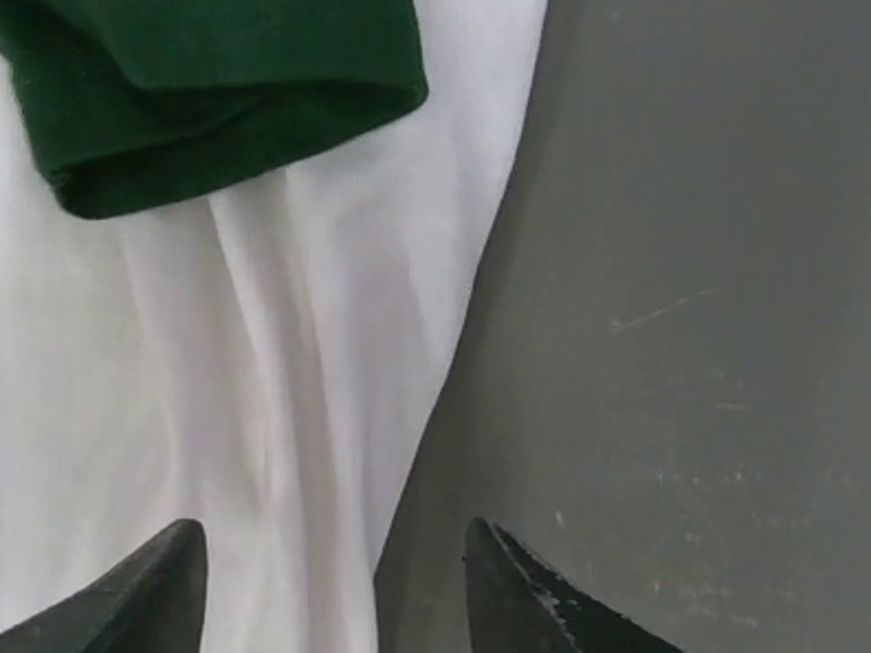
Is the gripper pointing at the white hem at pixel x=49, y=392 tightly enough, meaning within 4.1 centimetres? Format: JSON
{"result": false}
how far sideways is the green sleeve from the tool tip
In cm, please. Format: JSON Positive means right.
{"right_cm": -2.0}
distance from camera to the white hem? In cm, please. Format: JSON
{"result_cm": 18.4}
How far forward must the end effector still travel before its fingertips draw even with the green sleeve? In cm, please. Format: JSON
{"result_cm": 5.4}
